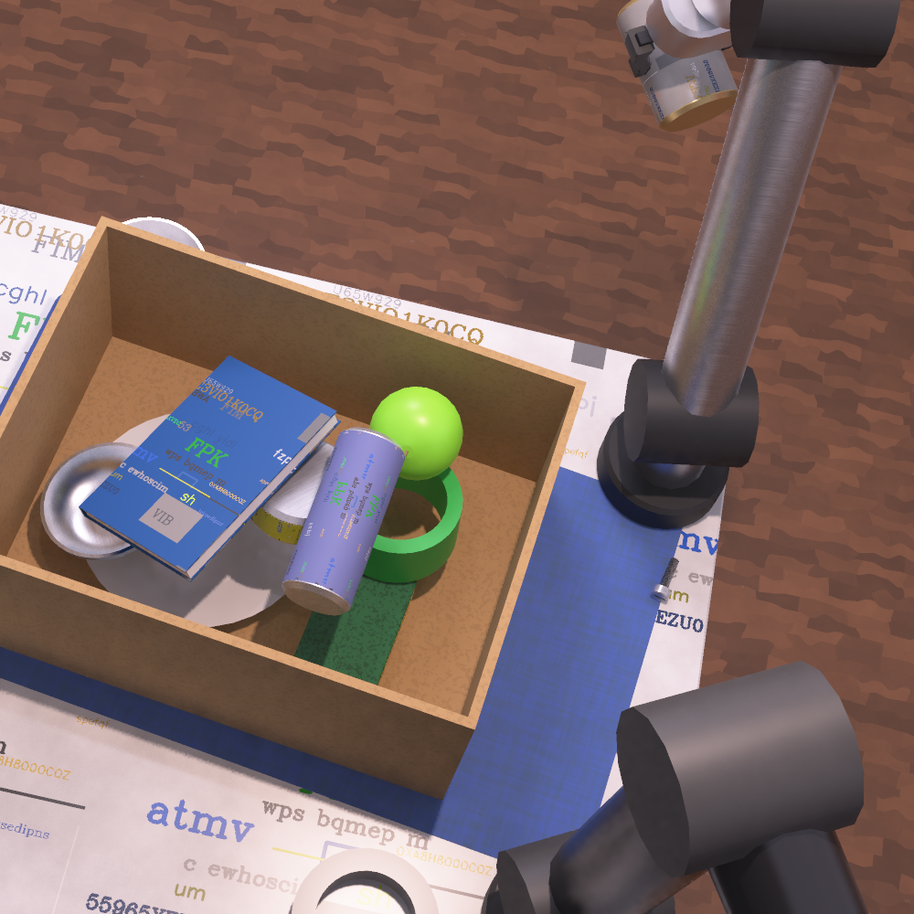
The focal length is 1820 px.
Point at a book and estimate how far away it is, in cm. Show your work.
Location: (209, 466)
Edge pixels: (133, 546), (285, 384)
Span in pixels = sqrt((285 - 133)**2 + (546 - 384)**2) = 222 px
Actual span ~ 17.5 cm
Distance from the camera = focal length * actual span / span in pixels = 1820 * 17.5 / 222 = 143.5 cm
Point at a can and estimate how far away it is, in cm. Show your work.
Location: (344, 521)
Edge pixels: (310, 610), (376, 431)
Span in pixels = sqrt((376 - 310)**2 + (610 - 431)**2) = 191 px
Actual span ~ 14.0 cm
Distance from the camera = focal length * actual span / span in pixels = 1820 * 14.0 / 191 = 133.4 cm
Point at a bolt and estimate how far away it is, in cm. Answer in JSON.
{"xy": [663, 589], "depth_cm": 151.3}
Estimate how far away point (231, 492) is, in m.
1.358
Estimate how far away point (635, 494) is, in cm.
152.8
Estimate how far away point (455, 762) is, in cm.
133.7
